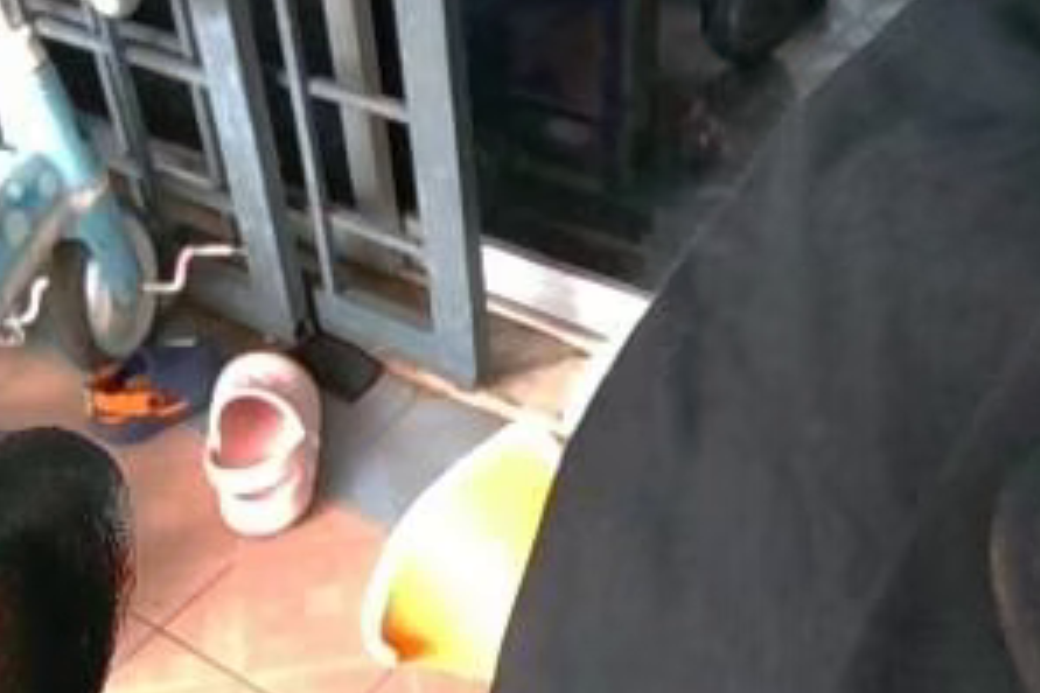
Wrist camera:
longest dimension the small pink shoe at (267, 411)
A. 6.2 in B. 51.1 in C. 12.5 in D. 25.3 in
A. 6.2 in
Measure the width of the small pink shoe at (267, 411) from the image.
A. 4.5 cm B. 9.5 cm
B. 9.5 cm
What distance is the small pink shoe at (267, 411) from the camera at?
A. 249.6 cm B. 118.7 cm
B. 118.7 cm
